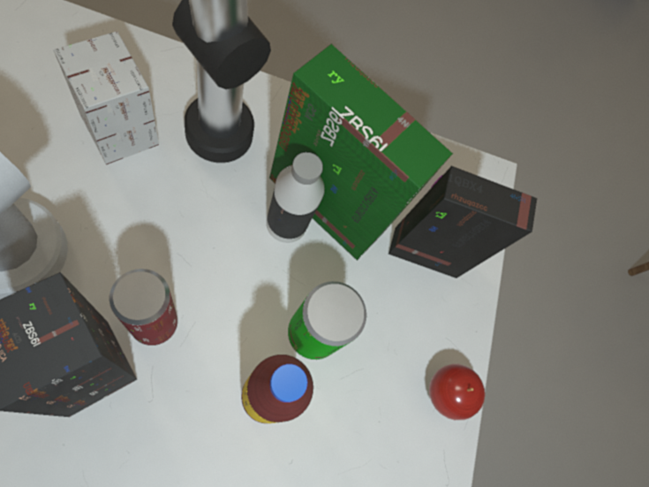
I'm trying to figure out how much farther back the spot at (188, 112) is than the bottle at (277, 390). Any idea?
[A] 43cm [B] 23cm [C] 82cm [D] 12cm

B

How far does the box at (109, 95) lie from the point of view of this shot?
[A] 33cm [B] 20cm [C] 55cm

C

Tell me how far into the scene the spot at (534, 160) sits, measured from the camera.
[A] 918cm [B] 425cm [C] 197cm [D] 1983cm

C

How far would I have to move to get from the spot at (493, 429) to the bottle at (277, 390) in a straight line?
[A] 79cm [B] 136cm [C] 46cm

B

Compute the depth of the spot at (496, 14) in camera coordinates.
[A] 400cm [B] 735cm [C] 1352cm [D] 218cm

D

Which is closer: the spot at (562, 347), the spot at (426, 467)?
[A] the spot at (562, 347) [B] the spot at (426, 467)

B

Checking: how far is the spot at (188, 112) from the box at (109, 95)?
[A] 3cm [B] 6cm [C] 12cm [D] 2cm

C

